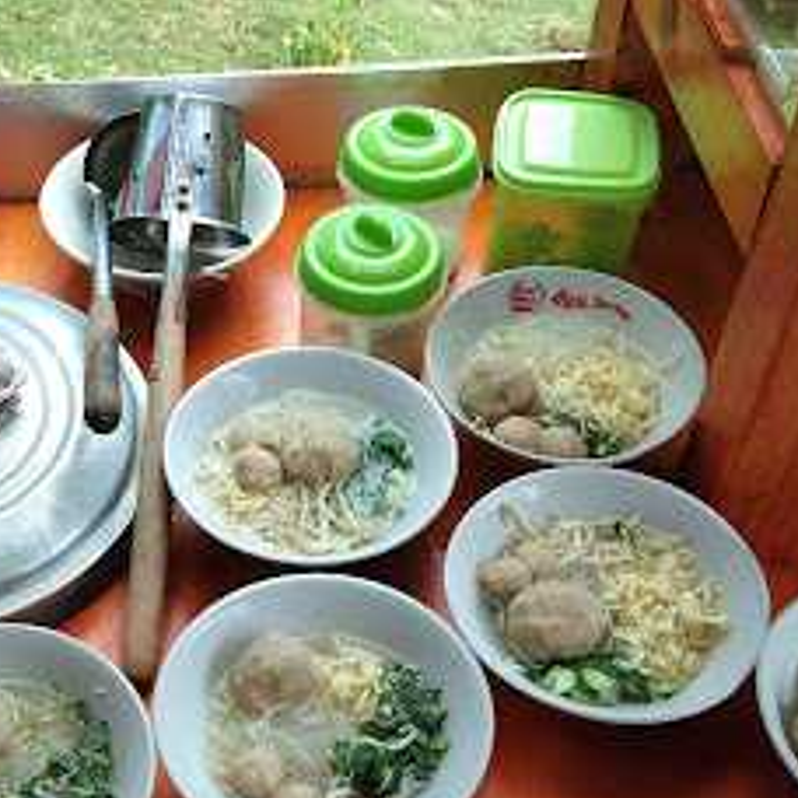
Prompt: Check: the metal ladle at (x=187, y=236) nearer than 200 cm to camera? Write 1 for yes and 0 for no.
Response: 1

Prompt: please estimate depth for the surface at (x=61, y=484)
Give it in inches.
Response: About 37.5 in from the camera.

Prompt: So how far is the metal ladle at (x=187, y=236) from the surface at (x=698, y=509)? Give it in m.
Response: About 0.302 m.

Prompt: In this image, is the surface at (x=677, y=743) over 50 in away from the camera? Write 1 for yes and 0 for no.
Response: 0

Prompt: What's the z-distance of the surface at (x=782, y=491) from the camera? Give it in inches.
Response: About 36.6 in.

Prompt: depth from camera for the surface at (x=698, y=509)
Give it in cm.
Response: About 92.8 cm.

